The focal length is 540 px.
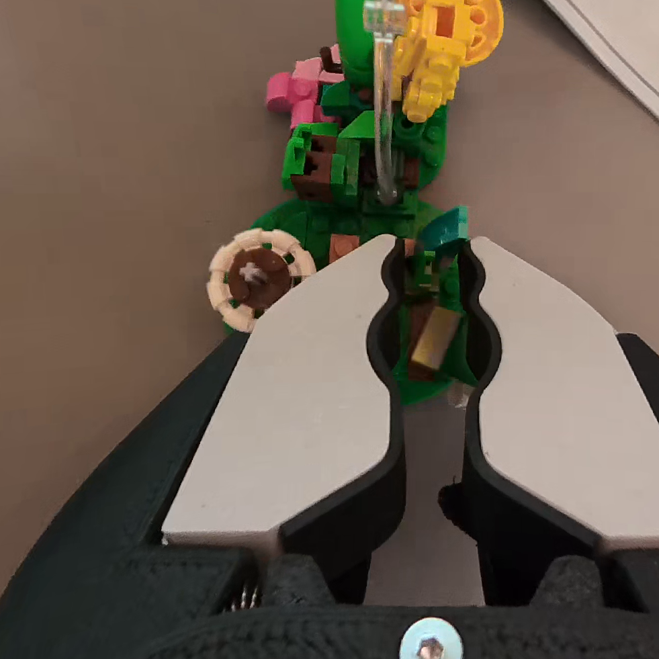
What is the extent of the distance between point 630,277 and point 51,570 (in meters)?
0.156

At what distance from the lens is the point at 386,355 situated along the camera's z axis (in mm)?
107

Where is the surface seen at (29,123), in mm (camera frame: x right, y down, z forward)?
(-89, -65, 183)

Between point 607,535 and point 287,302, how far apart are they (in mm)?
67

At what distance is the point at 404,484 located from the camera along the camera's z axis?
82 mm

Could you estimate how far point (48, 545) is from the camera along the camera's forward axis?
0.239ft

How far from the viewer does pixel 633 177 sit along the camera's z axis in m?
0.156

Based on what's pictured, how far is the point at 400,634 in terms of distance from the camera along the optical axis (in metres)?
0.054

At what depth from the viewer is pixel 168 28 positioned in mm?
180

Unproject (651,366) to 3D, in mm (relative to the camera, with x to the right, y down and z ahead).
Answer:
(53, 6, 80)

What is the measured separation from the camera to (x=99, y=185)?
0.588 ft

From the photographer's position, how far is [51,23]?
0.184 m

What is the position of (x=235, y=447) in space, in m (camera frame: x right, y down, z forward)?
(-0.011, 0.015, 0.080)

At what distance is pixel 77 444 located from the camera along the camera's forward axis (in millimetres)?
175
